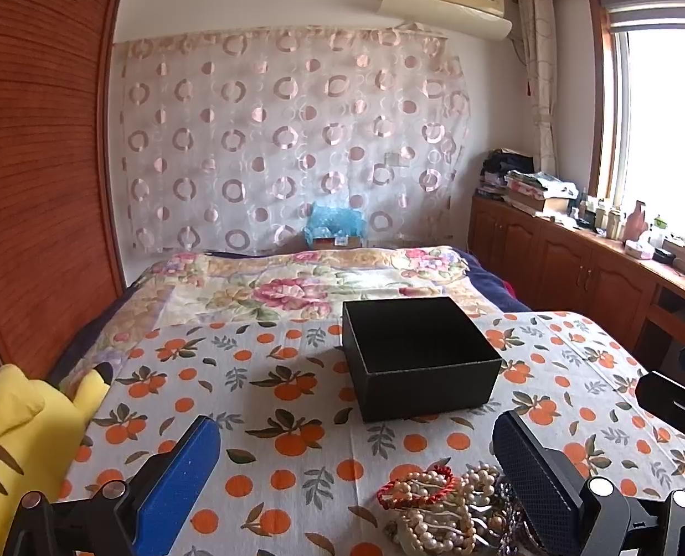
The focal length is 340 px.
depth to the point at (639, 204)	1.14 m
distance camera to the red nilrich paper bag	no red nilrich paper bag in this image
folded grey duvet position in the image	no folded grey duvet in view
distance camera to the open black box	0.36 m
